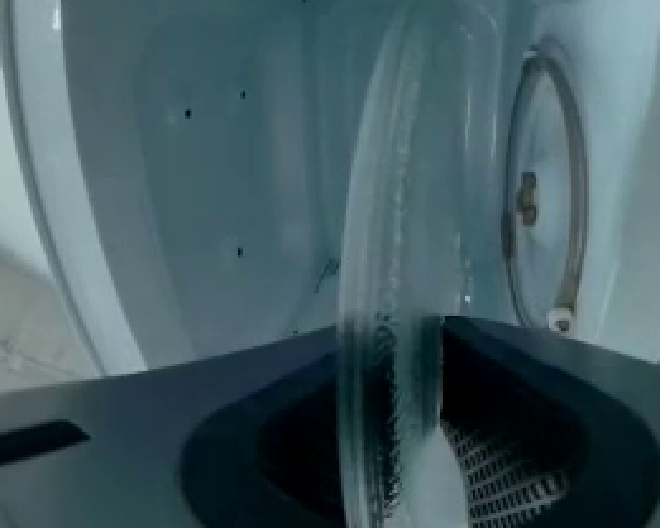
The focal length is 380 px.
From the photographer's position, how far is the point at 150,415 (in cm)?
7.5

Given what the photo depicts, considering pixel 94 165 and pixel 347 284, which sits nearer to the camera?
pixel 347 284

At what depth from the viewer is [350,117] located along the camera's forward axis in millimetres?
358

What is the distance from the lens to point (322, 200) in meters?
0.413

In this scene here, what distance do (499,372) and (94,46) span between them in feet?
0.518

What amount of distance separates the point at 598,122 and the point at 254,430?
13.9 centimetres

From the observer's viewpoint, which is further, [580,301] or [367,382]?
[580,301]

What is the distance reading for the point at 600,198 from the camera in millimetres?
114

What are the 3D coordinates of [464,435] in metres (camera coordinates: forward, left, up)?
(0.110, -0.036, -0.052)

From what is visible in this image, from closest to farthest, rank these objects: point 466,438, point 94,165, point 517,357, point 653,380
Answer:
point 653,380 → point 517,357 → point 466,438 → point 94,165

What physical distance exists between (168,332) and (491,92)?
0.984 feet

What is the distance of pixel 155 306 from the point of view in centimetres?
18.0

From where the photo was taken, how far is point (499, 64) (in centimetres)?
27.2

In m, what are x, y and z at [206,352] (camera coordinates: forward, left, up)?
(0.227, 0.069, -0.050)

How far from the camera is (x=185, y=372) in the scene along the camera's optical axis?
88 mm

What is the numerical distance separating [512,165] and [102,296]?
0.843 ft

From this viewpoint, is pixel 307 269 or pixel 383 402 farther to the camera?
pixel 307 269

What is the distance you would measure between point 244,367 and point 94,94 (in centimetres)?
10.6

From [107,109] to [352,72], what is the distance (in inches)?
10.14

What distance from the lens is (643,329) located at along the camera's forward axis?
10.8cm

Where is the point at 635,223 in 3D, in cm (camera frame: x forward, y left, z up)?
(8.9, -8.7, 0.6)

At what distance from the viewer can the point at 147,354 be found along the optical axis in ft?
0.592

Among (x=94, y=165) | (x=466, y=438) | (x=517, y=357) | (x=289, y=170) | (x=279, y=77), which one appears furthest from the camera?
(x=289, y=170)
